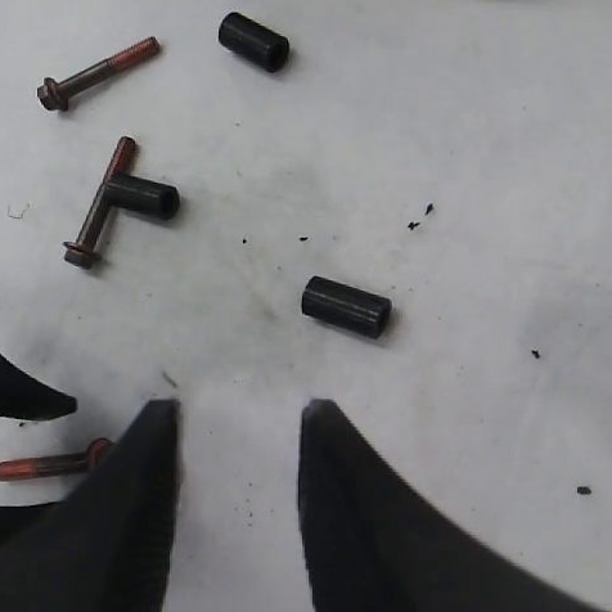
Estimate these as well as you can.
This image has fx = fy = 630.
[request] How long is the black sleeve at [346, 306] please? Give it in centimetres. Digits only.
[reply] 3.8
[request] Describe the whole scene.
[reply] Several flanged bolts with reddish threads and short black cylinders lie scattered on a pale, smudged surface dotted with dark specks. One of the cylinders rests against a bolt toward the left. Blurry dark gripper fingers reach in from the bottom, and other black shapes appear at the left edge.
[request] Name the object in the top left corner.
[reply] a flanged bolt
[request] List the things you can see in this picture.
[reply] bolts, black cylindrical sleeves, dark gripper fingers, pale surface, small dark specks
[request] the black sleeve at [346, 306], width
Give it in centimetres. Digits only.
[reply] 1.7
